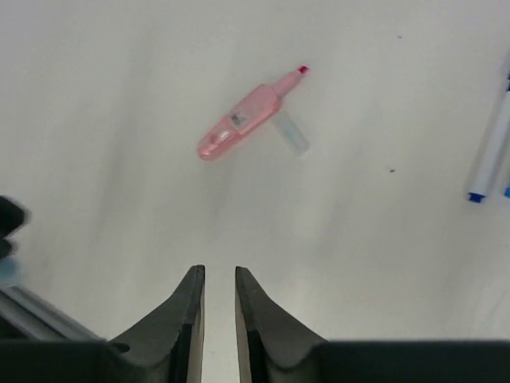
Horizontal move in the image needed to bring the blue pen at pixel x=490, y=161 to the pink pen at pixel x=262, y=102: left.
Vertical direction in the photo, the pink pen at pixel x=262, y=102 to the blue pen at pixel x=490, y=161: down.
